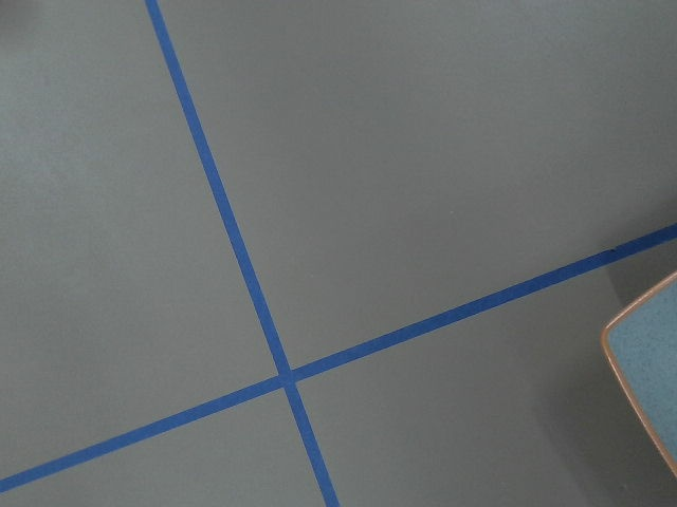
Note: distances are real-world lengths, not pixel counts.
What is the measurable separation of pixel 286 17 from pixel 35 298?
1.043 feet

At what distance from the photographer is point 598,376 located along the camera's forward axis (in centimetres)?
36.6

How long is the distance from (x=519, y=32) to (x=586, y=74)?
0.062 metres

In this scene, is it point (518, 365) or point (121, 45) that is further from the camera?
point (121, 45)

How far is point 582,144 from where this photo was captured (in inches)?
14.89

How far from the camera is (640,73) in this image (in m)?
0.377

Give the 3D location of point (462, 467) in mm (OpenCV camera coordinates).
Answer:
(94, 161, 372)

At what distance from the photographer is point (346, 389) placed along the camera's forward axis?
385 millimetres

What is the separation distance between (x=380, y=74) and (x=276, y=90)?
0.282ft

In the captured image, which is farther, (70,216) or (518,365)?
(70,216)

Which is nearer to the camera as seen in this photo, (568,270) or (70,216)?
(568,270)

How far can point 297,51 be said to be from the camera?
1.334 feet

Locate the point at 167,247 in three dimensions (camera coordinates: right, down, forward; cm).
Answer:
(-14.1, -0.6, 40.7)

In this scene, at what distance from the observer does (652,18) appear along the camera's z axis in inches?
14.91

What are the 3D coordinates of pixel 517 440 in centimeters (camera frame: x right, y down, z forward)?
(13.5, 14.0, 36.9)

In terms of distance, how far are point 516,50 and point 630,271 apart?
0.634 feet

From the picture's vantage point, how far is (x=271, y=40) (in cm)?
41.0

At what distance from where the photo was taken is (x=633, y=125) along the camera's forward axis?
375 mm

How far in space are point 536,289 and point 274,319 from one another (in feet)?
0.672

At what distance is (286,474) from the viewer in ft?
1.263

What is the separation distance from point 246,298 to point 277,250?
0.046 metres
